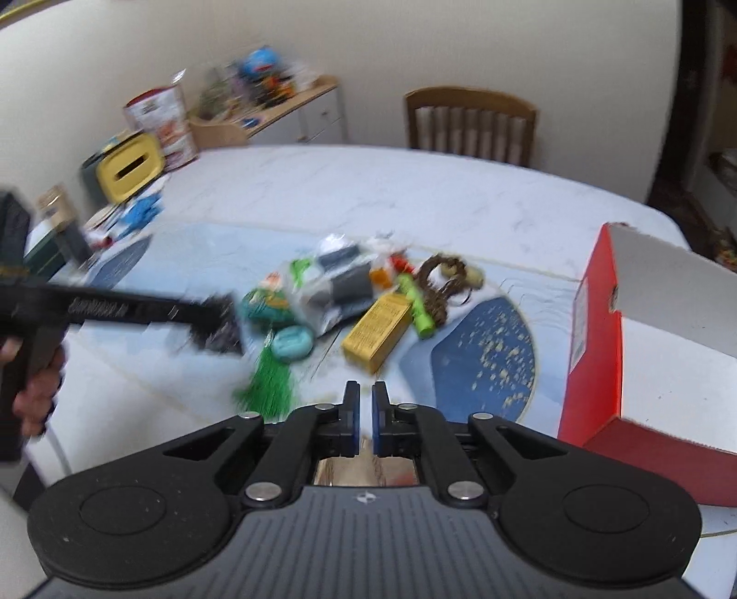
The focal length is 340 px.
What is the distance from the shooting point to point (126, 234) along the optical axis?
1.859 ft

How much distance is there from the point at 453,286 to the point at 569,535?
33.7 centimetres

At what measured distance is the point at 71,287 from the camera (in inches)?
5.07

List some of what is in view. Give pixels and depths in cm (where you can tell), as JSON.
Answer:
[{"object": "open red box", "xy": [594, 350], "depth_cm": 22.6}, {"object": "yellow carton", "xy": [378, 332], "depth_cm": 30.7}, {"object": "foil snack packet", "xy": [369, 468]}, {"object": "green tassel", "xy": [267, 383], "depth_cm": 30.7}, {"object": "yellow tissue box", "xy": [129, 171], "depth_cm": 64.3}, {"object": "bead bracelet", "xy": [442, 281]}]

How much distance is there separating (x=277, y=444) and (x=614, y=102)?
1396 millimetres

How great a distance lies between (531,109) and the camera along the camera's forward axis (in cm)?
87.3

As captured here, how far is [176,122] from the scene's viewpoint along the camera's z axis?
0.682 metres

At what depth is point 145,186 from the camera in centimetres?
70.2

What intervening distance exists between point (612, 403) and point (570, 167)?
1.273 meters

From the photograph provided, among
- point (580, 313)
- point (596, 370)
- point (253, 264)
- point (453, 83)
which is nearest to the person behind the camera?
point (596, 370)

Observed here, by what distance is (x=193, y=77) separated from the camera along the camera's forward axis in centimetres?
82.5

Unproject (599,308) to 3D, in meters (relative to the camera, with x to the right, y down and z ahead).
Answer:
(0.195, 0.001, 0.241)

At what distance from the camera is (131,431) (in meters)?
0.284

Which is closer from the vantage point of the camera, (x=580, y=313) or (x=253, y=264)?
(x=580, y=313)

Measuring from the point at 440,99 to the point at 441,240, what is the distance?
0.837m

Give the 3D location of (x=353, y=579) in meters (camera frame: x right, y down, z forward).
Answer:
(-0.002, 0.037, 0.037)

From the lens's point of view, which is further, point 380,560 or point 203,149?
point 203,149

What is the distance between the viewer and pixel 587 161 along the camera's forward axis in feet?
3.378
